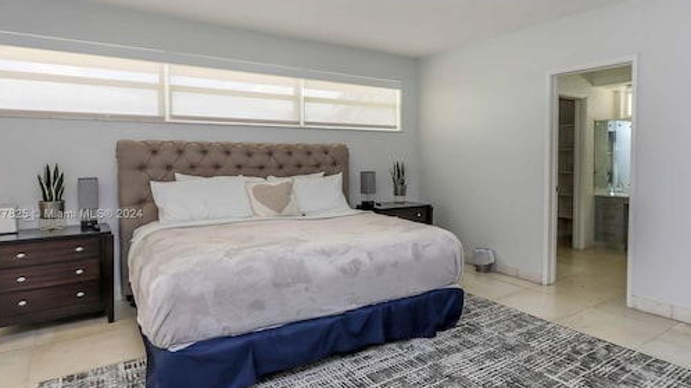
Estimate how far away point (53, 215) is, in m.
3.47
